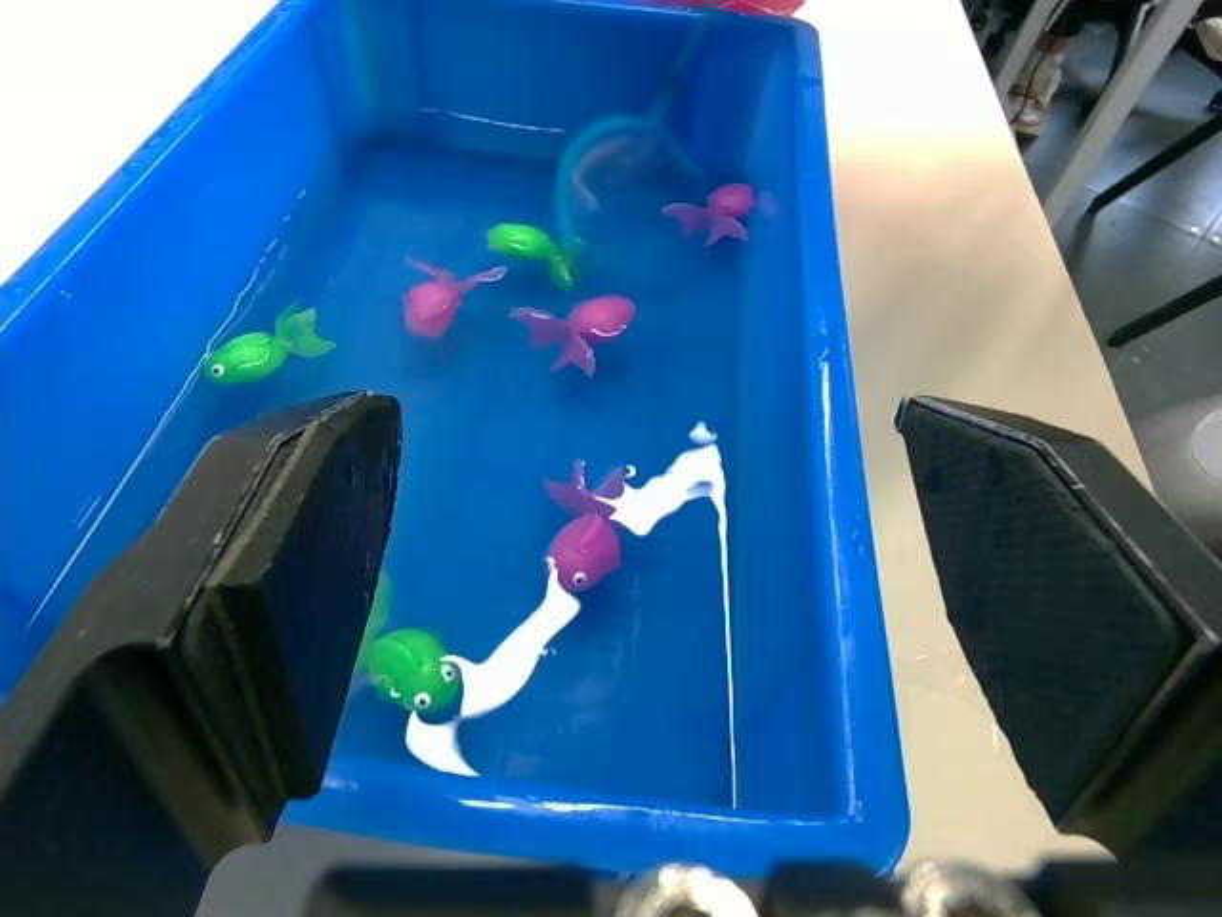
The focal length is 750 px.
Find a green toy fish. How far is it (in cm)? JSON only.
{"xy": [252, 354], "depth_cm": 21.2}
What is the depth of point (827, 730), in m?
0.119
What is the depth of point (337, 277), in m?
0.253
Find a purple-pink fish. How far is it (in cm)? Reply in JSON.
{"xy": [732, 201], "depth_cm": 27.5}
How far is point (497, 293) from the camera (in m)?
0.252
